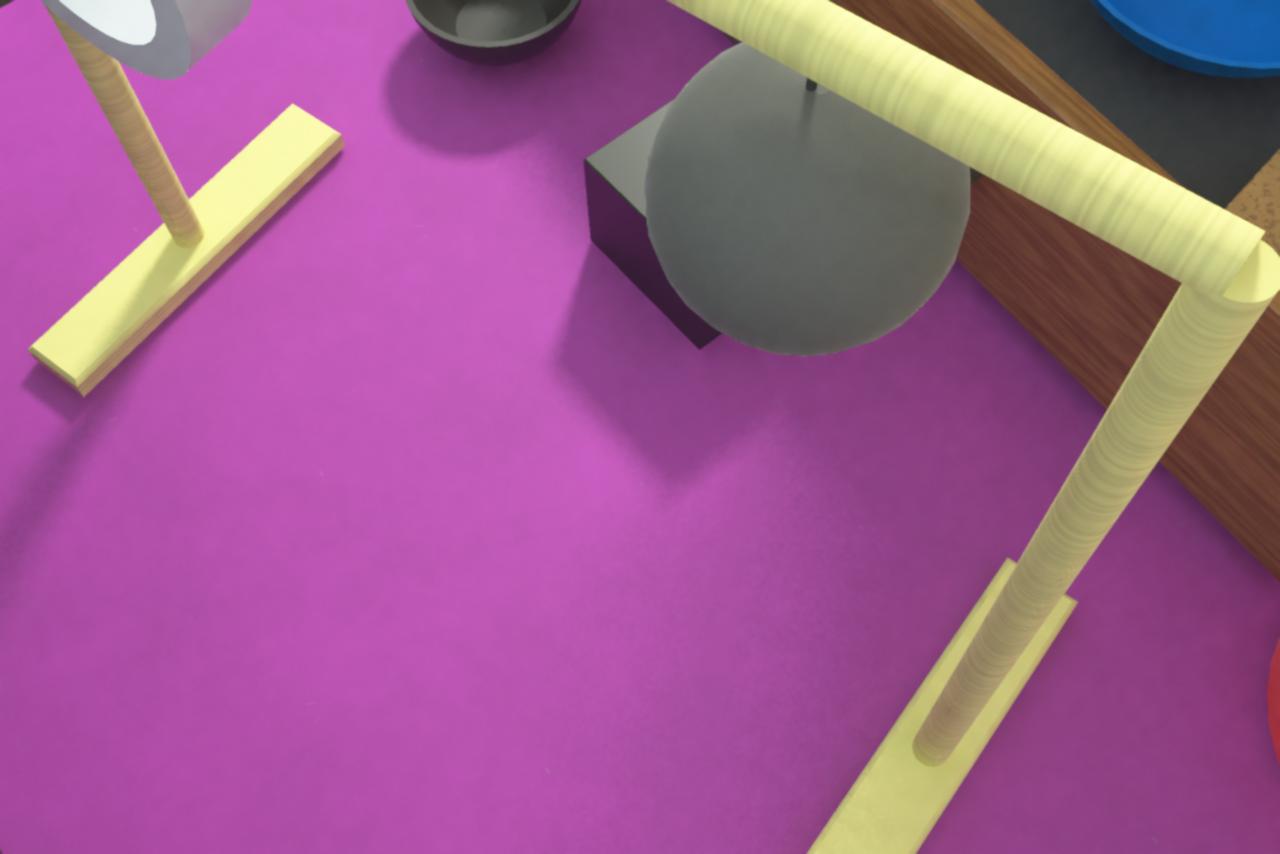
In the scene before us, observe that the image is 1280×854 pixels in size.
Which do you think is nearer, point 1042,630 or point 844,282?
point 844,282

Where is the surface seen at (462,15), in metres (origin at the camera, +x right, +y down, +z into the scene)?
(-0.084, -0.196, 0.673)

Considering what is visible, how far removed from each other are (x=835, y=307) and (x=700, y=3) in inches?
2.44

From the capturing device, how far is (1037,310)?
1.839ft

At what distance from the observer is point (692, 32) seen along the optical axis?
26.41 inches

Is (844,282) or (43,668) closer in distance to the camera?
(844,282)

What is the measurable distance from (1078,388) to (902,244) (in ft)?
1.115

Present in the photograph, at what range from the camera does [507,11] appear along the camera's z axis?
2.211ft

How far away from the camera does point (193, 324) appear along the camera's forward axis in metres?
0.603

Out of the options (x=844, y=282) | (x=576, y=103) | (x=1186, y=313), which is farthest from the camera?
(x=576, y=103)

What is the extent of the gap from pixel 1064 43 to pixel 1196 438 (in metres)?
0.217

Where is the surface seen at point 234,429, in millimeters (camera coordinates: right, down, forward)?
(-166, 1, 579)

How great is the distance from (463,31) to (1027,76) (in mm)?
290

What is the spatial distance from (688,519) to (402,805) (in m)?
0.152

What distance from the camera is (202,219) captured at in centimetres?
61.3

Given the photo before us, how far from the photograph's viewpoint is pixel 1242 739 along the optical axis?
51.3 cm

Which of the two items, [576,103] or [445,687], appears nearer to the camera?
[445,687]

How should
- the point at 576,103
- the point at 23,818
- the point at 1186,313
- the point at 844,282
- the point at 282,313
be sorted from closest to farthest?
the point at 1186,313, the point at 844,282, the point at 23,818, the point at 282,313, the point at 576,103

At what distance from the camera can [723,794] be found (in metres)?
0.508

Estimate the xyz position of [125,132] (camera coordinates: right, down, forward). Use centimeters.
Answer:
(-19.5, -11.2, 53.7)

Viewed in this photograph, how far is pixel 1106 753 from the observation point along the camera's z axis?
512 mm

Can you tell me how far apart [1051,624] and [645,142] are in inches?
9.61

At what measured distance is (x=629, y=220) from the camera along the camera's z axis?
56.6 centimetres
